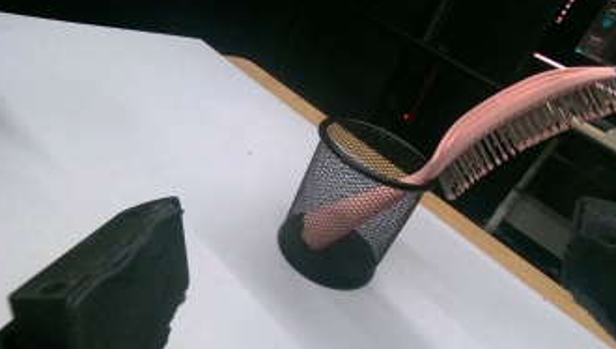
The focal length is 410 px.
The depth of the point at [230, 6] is 143 cm.
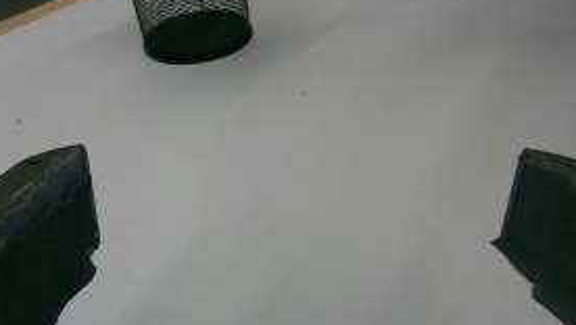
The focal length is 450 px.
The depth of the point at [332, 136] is 24 cm.
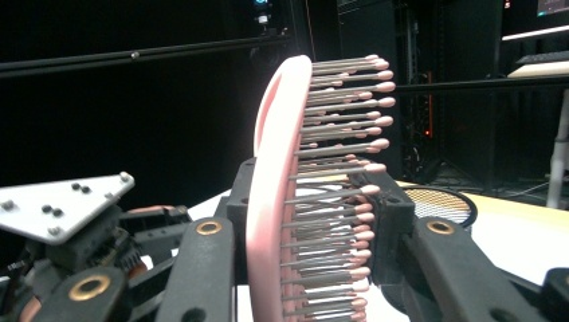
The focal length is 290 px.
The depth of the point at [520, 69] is 109 cm.
